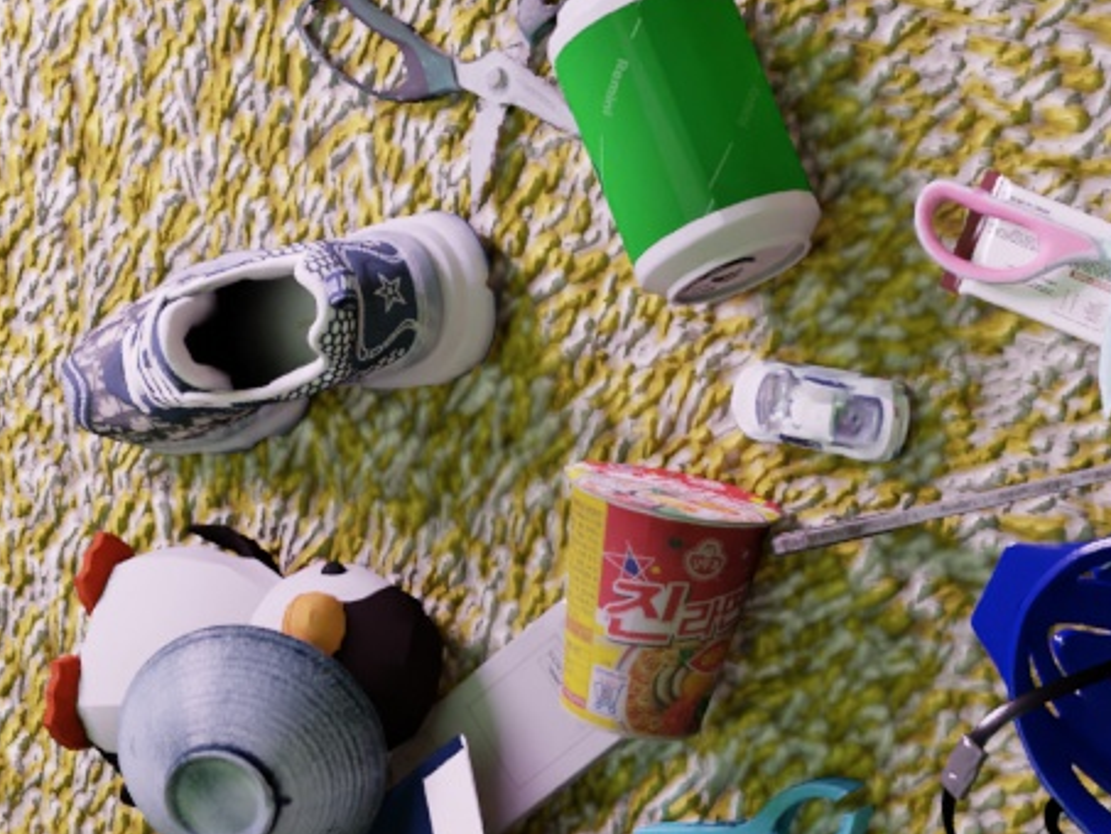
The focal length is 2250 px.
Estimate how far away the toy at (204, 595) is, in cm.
115.9
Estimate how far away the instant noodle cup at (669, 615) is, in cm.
103.9
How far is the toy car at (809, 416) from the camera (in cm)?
102.8
